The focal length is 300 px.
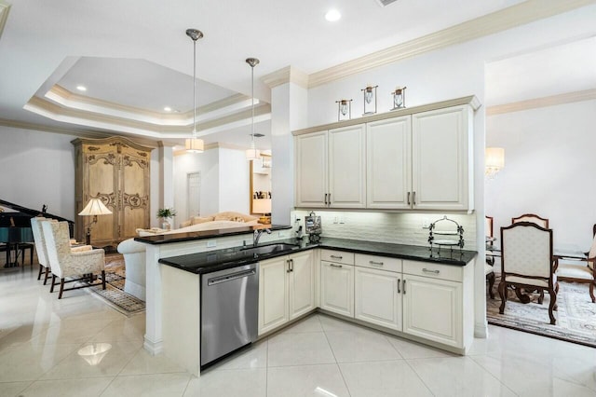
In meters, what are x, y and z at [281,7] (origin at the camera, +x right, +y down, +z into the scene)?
(-0.15, -1.79, 2.78)

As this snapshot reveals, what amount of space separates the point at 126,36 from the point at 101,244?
5517 mm

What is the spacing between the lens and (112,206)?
721 centimetres

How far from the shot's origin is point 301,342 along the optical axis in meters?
2.91

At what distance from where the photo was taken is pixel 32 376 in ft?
7.73

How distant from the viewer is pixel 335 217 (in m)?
4.06

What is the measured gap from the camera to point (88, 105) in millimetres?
6480

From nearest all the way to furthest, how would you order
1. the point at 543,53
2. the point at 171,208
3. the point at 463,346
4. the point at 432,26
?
1. the point at 463,346
2. the point at 432,26
3. the point at 543,53
4. the point at 171,208

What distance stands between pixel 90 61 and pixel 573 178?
7.95 metres

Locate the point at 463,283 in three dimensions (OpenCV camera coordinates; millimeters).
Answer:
(1445, 745, 2586)

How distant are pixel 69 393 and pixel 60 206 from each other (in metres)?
6.42

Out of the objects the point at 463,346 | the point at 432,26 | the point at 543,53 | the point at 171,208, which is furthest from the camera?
the point at 171,208

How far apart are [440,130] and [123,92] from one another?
585cm

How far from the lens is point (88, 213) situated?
18.0ft

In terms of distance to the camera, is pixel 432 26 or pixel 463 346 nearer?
pixel 463 346

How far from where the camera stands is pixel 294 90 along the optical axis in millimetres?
4164

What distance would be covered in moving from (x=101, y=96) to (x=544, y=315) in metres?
8.23

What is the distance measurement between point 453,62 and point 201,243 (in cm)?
325

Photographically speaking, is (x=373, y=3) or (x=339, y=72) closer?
(x=373, y=3)

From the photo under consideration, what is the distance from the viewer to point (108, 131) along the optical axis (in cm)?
731

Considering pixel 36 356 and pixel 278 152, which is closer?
pixel 36 356

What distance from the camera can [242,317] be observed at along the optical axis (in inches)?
104

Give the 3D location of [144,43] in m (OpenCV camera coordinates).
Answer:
(-1.73, -1.75, 3.33)
